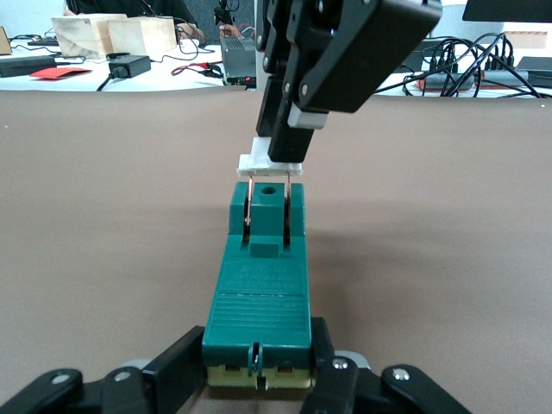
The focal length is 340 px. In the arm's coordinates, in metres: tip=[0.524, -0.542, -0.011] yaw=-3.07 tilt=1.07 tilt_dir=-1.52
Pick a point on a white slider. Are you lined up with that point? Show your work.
White slider: at (255, 163)
Spot straight below the gripper: (257, 337)
Error right in the picture ≈ -0.003 m
Error up in the picture ≈ 0.075 m
Picture right, in the arm's axes = (cos(yaw), sin(yaw)) = (cos(-3.07), sin(-3.07)) = (-0.997, -0.072)
Picture up, in the arm's axes = (-sin(yaw), cos(yaw)) = (0.072, -0.997)
Move = error right × picture right + error up × picture up = -0.003 × (-0.997, -0.072) + 0.075 × (0.072, -0.997) = (0.008, -0.075) m
Goal = tip + move = (0.524, -0.542) + (0.008, -0.075) = (0.532, -0.617) m
Distance to move = √(0.008² + (-0.075)²) = 0.075 m
Lined up (within 0.02 m)? 0.075 ≥ 0.02, so no
